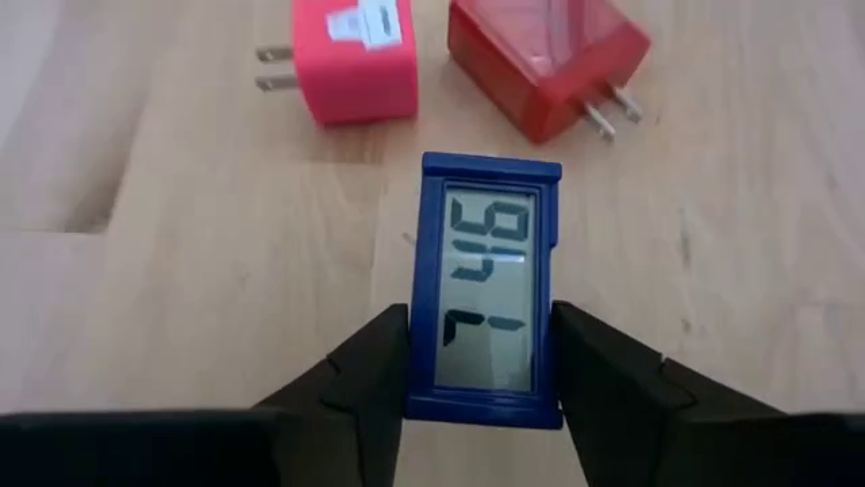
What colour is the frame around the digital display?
Dark blue
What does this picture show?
A gripper is holding a small digital display over a wooden surface, with two plug adapters lying nearby.
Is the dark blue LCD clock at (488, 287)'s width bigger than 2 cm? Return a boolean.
true
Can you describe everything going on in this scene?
Two black gripper fingers are holding a small digital display with a dark frame above a light wooden surface. Behind it lie two plug-in power adapters with metal prongs, one pinkish and one red. The display's digits appear turned on their side.
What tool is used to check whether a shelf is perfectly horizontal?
A spirit level
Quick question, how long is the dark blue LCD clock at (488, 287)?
Best guess, 6 cm.
